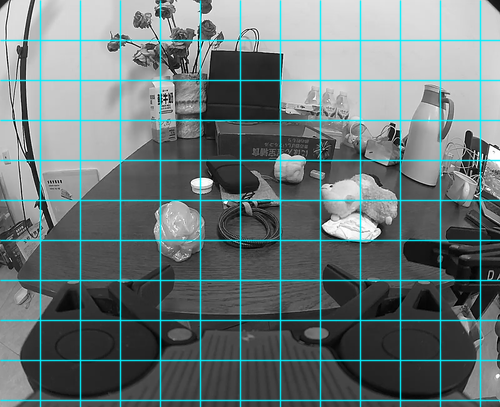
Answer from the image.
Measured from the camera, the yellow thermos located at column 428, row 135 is 50.7 centimeters away.
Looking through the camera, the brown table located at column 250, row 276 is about 25.2 centimeters away.
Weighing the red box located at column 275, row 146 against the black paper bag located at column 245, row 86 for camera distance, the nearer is the red box.
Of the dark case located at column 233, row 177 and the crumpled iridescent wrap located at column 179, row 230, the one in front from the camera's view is the crumpled iridescent wrap.
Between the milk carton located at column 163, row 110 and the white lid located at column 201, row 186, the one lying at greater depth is the milk carton.
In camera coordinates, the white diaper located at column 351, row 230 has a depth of 31.5 centimeters.
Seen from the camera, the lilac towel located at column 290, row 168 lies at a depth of 45.1 centimeters.
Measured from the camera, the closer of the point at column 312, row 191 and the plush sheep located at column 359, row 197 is the plush sheep located at column 359, row 197.
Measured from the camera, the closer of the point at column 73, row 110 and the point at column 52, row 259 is the point at column 52, row 259.
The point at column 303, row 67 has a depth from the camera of 78.0 centimeters.
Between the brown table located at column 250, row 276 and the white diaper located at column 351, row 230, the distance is 16.6 centimeters.
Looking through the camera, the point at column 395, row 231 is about 34.5 centimeters away.
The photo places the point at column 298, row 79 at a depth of 80.6 centimeters.
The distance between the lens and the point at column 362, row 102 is 84.7 centimeters.
